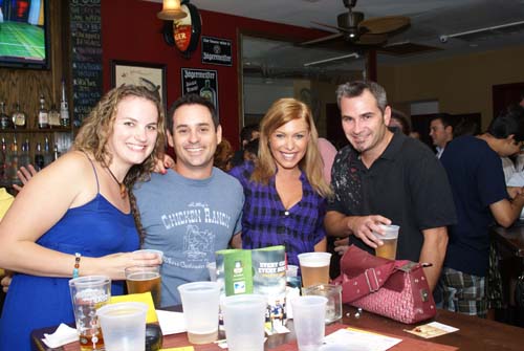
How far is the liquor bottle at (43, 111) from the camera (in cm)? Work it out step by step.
Endpoints: (42, 95), (42, 128)
Real span ~ 29.2 cm
Span in pixels = 128 - 95 = 33 px
Focal length ~ 520 px
Distance = focal length * real span / span in pixels = 520 * 29.2 / 33 = 460.1 cm
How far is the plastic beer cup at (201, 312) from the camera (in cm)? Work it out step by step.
Endpoints: (199, 281), (199, 344)
Real span ~ 13.5 cm
Span in pixels = 344 - 281 = 63 px
Distance = focal length * real span / span in pixels = 520 * 13.5 / 63 = 111.4 cm
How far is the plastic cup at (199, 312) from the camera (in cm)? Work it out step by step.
Endpoints: (198, 281), (206, 343)
Real span ~ 13.5 cm
Span in pixels = sqrt((206 - 198)**2 + (343 - 281)**2) = 63 px
Distance = focal length * real span / span in pixels = 520 * 13.5 / 63 = 111.4 cm
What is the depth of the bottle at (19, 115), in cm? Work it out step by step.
Endpoints: (17, 102), (17, 128)
Real span ~ 21.9 cm
Span in pixels = 128 - 102 = 26 px
Distance = focal length * real span / span in pixels = 520 * 21.9 / 26 = 438.0 cm
